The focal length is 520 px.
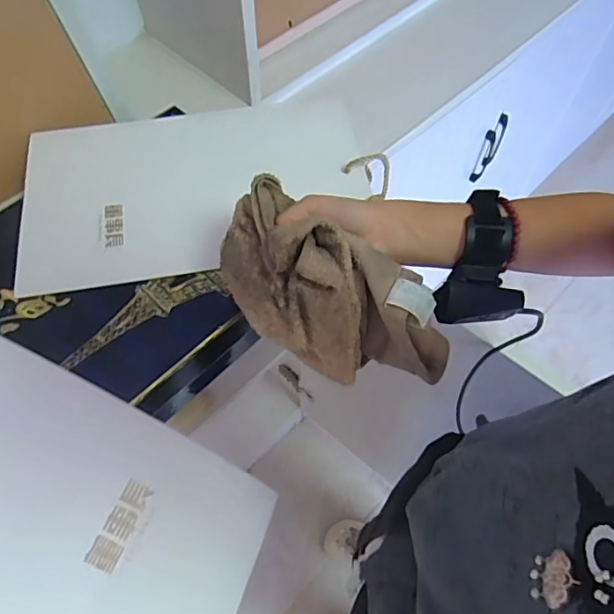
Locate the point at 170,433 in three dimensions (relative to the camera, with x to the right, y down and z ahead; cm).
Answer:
(-9.4, 8.8, 36.0)

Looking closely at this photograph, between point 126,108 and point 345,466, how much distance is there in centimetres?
106.4

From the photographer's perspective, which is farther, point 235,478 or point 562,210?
point 562,210

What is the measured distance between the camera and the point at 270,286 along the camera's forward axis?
16.42 inches

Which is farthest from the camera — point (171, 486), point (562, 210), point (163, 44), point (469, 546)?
point (163, 44)

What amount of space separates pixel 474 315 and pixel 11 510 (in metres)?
0.347

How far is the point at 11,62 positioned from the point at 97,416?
1.423 ft

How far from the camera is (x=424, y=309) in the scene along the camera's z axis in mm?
379

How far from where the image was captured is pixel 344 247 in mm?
388

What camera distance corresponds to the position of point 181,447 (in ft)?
1.178

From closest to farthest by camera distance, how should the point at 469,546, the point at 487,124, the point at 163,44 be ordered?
1. the point at 469,546
2. the point at 163,44
3. the point at 487,124

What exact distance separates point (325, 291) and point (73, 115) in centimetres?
42.9

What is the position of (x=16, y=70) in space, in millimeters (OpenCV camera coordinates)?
(-314, -256, 567)

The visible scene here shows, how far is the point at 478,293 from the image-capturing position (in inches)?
16.55

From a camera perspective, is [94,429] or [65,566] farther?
[94,429]

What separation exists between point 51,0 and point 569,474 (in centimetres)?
65.7

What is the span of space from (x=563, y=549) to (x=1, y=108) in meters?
0.646

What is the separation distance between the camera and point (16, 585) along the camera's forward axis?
0.278 m

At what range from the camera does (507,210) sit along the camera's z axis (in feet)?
1.352

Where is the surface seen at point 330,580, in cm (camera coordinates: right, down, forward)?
(5.7, 65.5, 124.8)

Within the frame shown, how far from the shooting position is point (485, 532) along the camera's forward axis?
11.09 inches

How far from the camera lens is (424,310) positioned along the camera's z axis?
0.380 m
